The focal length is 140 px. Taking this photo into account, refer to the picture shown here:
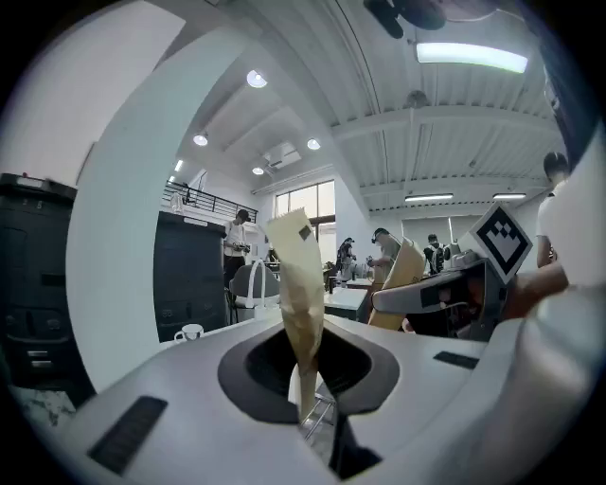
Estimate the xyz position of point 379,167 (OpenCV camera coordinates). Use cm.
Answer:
(147.3, -146.7, 234.1)

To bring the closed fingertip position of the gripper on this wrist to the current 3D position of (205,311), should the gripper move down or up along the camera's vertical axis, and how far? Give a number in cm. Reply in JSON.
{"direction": "down", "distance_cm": 32.4}

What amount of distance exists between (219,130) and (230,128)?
1.351 ft

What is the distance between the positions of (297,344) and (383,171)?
10.724 feet

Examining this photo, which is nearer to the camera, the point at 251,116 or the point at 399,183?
the point at 399,183

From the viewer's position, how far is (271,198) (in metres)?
6.62

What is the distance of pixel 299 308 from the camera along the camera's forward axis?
0.233ft

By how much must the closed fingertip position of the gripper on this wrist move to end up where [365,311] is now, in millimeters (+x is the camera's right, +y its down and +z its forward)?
(661, 658, 1254)

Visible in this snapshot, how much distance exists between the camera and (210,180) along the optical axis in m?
4.82

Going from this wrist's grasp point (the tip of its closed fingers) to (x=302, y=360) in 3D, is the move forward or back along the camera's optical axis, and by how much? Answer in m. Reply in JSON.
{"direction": "back", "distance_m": 0.031}

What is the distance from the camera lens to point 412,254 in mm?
146

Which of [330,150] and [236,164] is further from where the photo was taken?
[236,164]

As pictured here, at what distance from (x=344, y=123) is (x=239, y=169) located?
18.463ft

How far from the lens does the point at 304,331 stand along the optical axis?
0.240ft

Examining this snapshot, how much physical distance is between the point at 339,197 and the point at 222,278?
16.080 feet

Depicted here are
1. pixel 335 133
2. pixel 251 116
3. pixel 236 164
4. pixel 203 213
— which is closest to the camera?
pixel 335 133

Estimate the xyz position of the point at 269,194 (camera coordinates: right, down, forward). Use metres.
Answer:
(-1.578, -2.418, 6.688)

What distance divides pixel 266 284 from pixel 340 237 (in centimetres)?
414.0

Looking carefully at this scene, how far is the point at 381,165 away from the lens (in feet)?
7.46

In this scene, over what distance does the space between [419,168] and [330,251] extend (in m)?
3.80

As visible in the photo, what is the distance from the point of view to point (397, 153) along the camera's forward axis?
1.90 metres

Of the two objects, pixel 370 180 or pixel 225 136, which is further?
pixel 225 136

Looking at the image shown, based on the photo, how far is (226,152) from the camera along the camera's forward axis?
180.47 inches

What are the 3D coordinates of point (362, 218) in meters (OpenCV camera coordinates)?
(2.032, -0.869, 4.565)

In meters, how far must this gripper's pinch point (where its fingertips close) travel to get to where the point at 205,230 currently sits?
0.81

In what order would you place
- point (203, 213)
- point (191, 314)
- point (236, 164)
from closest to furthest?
1. point (191, 314)
2. point (203, 213)
3. point (236, 164)

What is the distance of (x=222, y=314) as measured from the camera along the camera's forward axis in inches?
30.85
